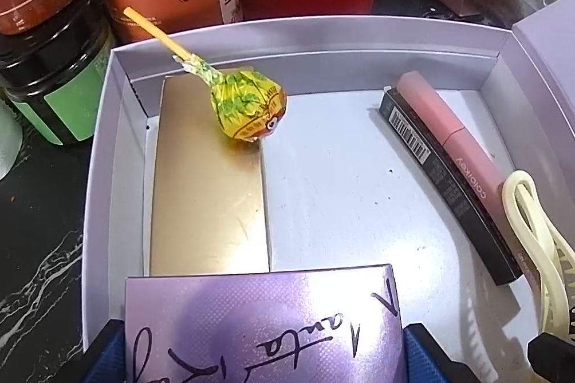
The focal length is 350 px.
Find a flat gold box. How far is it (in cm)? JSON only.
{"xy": [207, 193], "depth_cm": 12.9}
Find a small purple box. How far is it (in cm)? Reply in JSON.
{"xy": [267, 345], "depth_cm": 9.9}
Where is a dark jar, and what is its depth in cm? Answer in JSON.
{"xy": [52, 90], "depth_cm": 14.5}
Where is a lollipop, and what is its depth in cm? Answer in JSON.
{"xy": [247, 107], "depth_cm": 11.6}
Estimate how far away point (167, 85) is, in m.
0.149
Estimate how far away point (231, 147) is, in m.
0.136
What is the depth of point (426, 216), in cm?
16.2
